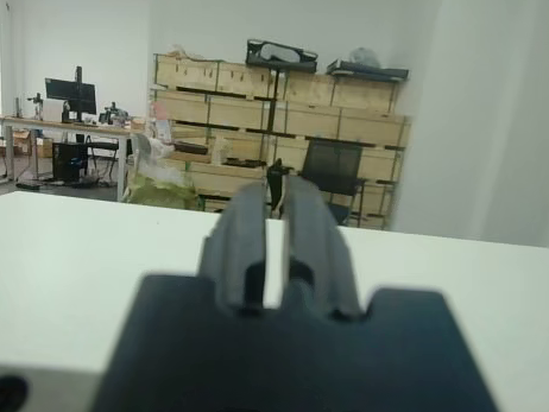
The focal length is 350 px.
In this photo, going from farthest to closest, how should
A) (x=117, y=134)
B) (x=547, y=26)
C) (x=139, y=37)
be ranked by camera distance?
(x=139, y=37) > (x=117, y=134) > (x=547, y=26)

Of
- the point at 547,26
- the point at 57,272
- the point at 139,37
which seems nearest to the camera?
the point at 57,272

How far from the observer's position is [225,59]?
2.779 m

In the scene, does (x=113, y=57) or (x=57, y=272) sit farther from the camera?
(x=113, y=57)

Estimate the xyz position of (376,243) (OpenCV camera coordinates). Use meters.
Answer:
(0.194, 0.073, 0.671)

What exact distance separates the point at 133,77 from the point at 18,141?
1323mm

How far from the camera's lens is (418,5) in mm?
2394

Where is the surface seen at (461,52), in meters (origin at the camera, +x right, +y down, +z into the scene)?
(1.117, -0.915, 2.136)

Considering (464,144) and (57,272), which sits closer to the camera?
(57,272)

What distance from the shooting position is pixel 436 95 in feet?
7.180

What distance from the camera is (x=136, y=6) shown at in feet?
11.650

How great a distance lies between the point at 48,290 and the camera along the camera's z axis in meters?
0.336

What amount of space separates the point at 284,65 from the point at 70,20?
8.611ft

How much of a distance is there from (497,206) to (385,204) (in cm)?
66.6

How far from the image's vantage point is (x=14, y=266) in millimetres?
379

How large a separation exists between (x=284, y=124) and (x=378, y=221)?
3.173 ft

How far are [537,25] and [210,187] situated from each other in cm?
223.0

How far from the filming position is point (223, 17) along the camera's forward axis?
8.988 ft

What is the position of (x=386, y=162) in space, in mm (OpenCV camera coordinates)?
(775, -303, 2446)

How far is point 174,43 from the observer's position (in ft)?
9.154

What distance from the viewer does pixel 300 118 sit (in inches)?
98.61

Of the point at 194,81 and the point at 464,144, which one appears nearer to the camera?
the point at 464,144

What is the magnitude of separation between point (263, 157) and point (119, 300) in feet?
7.583
